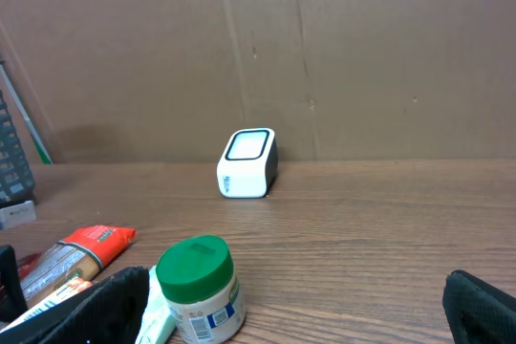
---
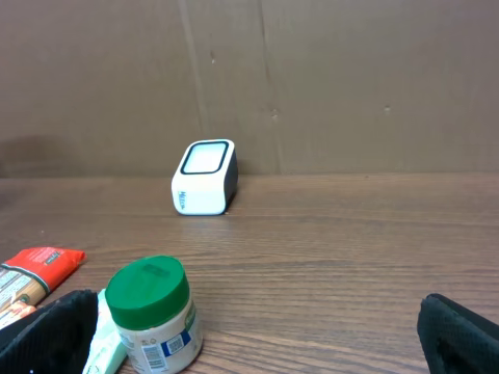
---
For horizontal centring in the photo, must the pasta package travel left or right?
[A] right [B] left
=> A
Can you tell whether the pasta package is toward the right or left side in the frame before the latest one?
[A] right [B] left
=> B
